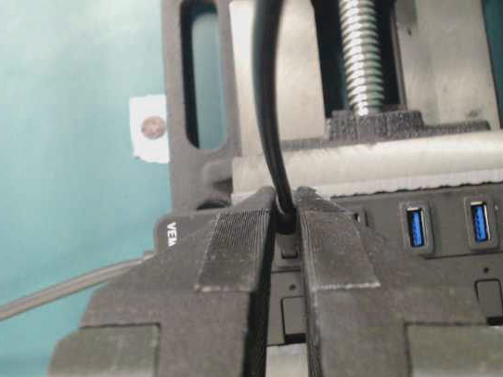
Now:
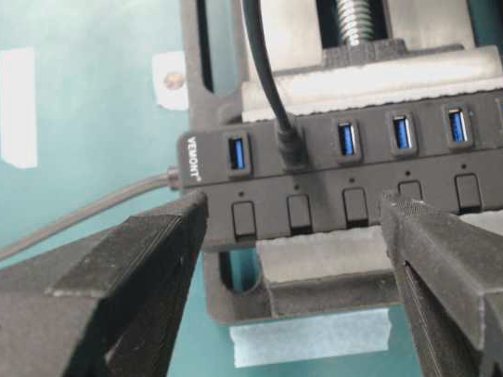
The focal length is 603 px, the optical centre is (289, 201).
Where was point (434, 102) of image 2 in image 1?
[455, 192]
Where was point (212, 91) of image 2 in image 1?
[196, 145]
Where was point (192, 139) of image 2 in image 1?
[172, 225]
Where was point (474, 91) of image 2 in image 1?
[501, 180]
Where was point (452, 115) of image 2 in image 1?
[474, 208]
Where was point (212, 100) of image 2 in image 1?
[197, 157]
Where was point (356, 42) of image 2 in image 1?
[365, 110]
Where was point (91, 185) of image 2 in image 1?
[56, 245]
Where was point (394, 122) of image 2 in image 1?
[408, 213]
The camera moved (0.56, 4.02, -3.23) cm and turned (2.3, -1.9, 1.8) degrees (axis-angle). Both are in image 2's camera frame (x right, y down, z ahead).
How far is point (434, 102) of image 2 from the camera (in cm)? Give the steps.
In image 1: (455, 192)
Lens distortion: small
With the camera's turn undone = (455, 192) rotated by (-2.3, 1.9, -1.8) degrees = (477, 211)
Disparity in y = 211 - 102 = 109 px
Pixels from centre = 211 - 201 = 10 px
Depth = (focal length × move down - pixels from centre × move ahead) / disparity = (603 × 4.02 - 10 × (-3.23)) / 109 = (2424.06 - (-32.3)) / 109 = 2456.36 / 109 = 22.5 cm
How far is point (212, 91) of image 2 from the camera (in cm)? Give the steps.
In image 1: (196, 145)
Lens distortion: small
With the camera's turn undone = (196, 145) rotated by (-2.3, 1.9, -1.8) degrees = (215, 172)
Disparity in y = 172 - 91 = 81 px
Pixels from centre = 172 - 201 = -29 px
Depth = (focal length × move down - pixels from centre × move ahead) / disparity = (603 × 4.02 - (-29) × (-3.23)) / 81 = (2424.06 - 93.67) / 81 = 2330.39 / 81 = 28.8 cm
